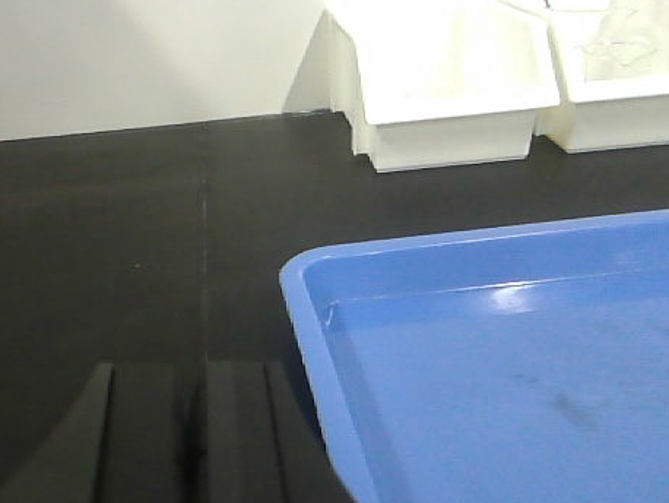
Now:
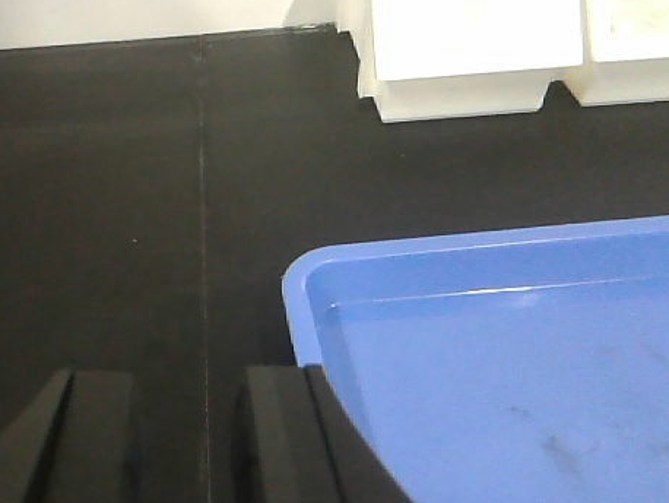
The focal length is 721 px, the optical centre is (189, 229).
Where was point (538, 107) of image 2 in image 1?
[525, 154]
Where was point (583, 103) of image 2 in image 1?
[569, 150]
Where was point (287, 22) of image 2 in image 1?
[285, 109]
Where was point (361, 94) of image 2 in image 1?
[355, 151]
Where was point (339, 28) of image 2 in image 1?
[333, 109]
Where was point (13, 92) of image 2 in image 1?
[28, 168]
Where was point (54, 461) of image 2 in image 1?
on the gripper
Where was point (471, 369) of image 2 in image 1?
[473, 347]
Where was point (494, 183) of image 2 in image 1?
[487, 210]
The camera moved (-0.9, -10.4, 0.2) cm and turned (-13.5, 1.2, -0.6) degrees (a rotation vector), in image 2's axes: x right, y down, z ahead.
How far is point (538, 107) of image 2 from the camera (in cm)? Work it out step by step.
Same point in image 1: (525, 154)
Lens distortion: small
With the camera's turn undone = (525, 154) rotated by (13.5, -1.2, 0.6) degrees = (526, -20)
Shift in y = -20 - 107 = -127 px
Pixels from centre = -20 - 229 = -249 px
Depth = (focal length × move down - pixels from centre × move ahead) / shift = (721 × (-10.4) - (-249) × 0.2) / (-127) = (-7498.4 - (-49.8)) / (-127) = -7448.6 / (-127) = 58.7 cm
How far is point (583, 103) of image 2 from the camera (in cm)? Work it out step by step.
Same point in image 1: (569, 150)
Lens distortion: small
With the camera's turn undone = (569, 150) rotated by (13.5, -1.2, 0.6) degrees = (572, -24)
Shift in y = -24 - 103 = -127 px
Pixels from centre = -24 - 229 = -253 px
Depth = (focal length × move down - pixels from centre × move ahead) / shift = (721 × (-10.4) - (-253) × 0.2) / (-127) = (-7498.4 - (-50.6)) / (-127) = -7447.8 / (-127) = 58.6 cm
